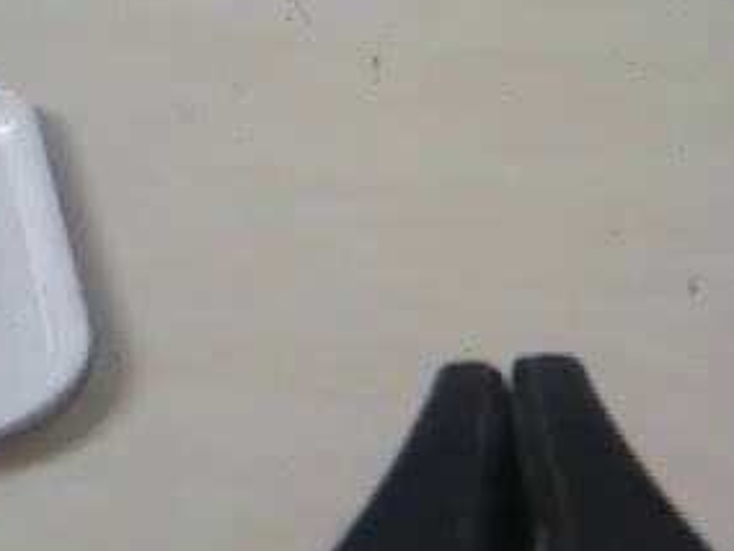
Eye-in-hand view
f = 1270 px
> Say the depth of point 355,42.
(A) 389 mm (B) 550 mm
(B) 550 mm
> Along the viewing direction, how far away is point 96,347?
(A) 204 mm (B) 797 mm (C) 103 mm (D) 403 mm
(D) 403 mm
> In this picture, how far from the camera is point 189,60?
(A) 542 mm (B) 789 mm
(A) 542 mm
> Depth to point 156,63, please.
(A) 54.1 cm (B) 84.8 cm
(A) 54.1 cm
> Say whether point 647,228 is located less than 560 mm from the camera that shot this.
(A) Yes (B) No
(A) Yes
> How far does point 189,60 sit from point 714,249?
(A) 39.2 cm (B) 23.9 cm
(B) 23.9 cm
